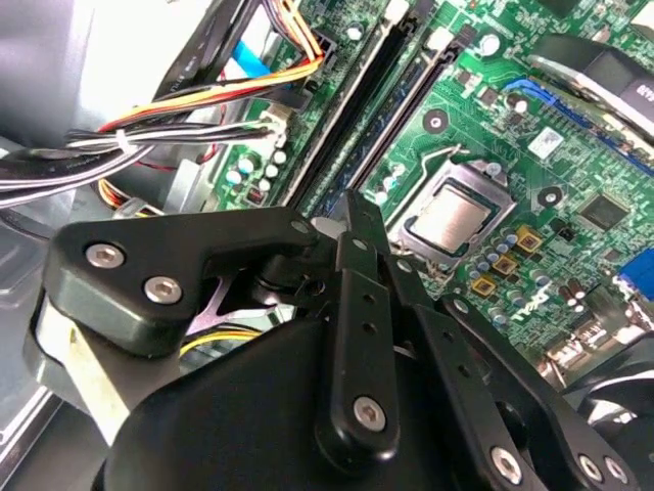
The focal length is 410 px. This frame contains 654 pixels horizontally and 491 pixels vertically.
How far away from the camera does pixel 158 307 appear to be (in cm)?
6.9

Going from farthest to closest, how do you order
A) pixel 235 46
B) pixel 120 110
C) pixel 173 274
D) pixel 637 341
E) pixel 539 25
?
pixel 120 110 → pixel 637 341 → pixel 539 25 → pixel 235 46 → pixel 173 274

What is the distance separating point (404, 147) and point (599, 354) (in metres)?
0.185

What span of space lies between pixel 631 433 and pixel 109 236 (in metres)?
0.223

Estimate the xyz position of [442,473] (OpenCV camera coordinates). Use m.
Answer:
(0.020, 0.039, 0.068)

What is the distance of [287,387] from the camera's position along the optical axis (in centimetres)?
6.9

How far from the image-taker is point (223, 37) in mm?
139

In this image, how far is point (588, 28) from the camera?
0.168m

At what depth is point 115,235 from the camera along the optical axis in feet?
0.257

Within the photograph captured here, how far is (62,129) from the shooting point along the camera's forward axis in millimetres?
229

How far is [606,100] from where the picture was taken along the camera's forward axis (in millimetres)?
119

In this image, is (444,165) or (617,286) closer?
(444,165)

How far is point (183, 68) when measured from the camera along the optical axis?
0.140 metres

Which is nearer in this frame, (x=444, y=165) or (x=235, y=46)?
(x=235, y=46)

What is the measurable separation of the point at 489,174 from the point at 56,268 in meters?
0.190

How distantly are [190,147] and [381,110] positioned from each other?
109 millimetres

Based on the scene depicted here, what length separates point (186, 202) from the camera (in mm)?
237

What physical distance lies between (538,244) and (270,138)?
153 mm

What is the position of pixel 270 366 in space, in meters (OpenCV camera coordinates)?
(-0.010, 0.022, 0.071)

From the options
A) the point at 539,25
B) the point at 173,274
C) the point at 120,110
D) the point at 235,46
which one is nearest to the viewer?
the point at 173,274

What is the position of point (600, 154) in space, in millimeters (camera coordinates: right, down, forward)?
(135, -43, 197)

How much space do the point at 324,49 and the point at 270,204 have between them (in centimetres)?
8.3

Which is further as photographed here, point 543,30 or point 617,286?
point 617,286
